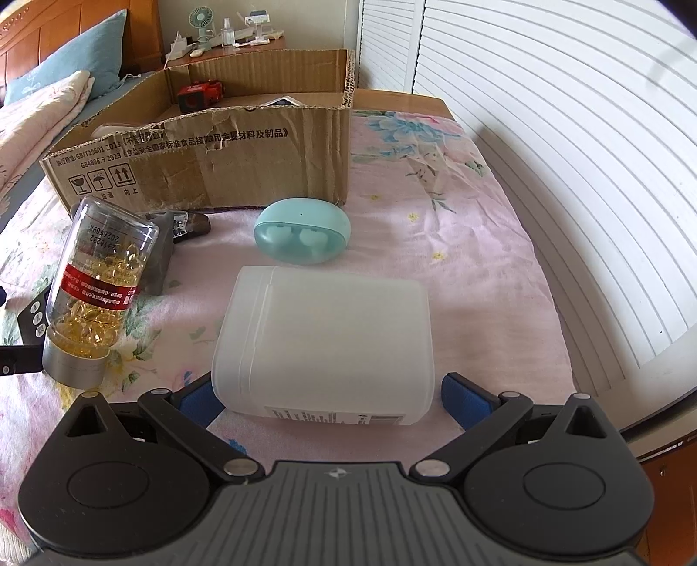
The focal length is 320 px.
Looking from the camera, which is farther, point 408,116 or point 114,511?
point 408,116

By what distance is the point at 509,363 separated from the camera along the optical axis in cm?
15.3

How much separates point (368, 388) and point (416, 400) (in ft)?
0.054

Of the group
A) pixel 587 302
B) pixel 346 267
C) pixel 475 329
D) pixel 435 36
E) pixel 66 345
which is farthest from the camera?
pixel 435 36

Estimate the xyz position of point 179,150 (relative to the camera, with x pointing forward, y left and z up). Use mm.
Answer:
(176, 102, 96)

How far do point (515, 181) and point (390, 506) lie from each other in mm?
471

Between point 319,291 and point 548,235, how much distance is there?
1.206 feet

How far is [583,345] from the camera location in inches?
11.82

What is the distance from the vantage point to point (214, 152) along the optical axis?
0.179 metres

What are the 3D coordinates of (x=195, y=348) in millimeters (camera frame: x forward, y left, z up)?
(160, 75, -26)

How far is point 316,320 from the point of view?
0.111m

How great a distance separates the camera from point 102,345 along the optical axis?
0.416 ft

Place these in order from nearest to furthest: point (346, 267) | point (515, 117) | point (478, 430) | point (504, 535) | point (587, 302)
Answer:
point (504, 535)
point (478, 430)
point (346, 267)
point (587, 302)
point (515, 117)

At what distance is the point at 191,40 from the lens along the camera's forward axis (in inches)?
35.89

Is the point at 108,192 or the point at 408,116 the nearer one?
the point at 108,192

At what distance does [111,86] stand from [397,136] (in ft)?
3.772

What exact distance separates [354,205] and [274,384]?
6.34 inches

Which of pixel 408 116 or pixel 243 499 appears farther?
pixel 408 116

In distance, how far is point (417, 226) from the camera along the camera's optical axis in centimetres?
21.4

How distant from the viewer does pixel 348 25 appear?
3.446ft

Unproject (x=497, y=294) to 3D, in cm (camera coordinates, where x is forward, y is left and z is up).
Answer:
(17.8, -9.5, 0.3)

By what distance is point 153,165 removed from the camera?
0.182m

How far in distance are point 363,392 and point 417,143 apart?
27.1 cm
